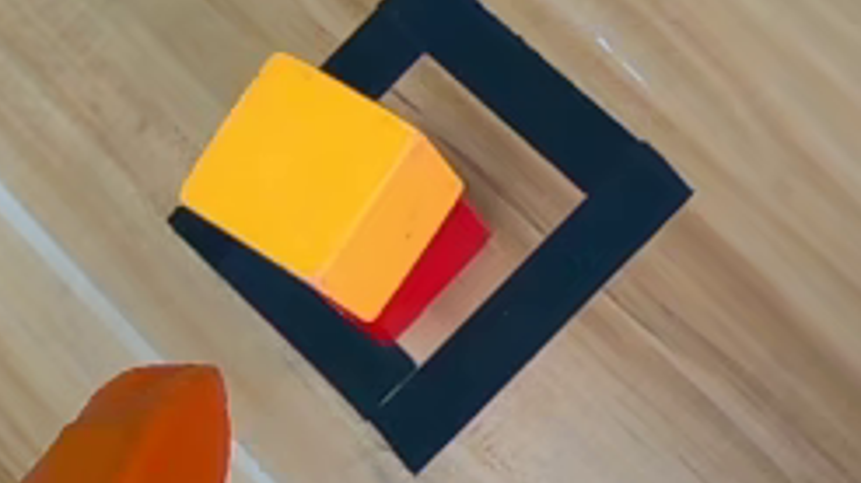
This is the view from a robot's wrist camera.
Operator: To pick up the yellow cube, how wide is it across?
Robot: 5.2 cm
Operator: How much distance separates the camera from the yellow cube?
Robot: 28.4 cm
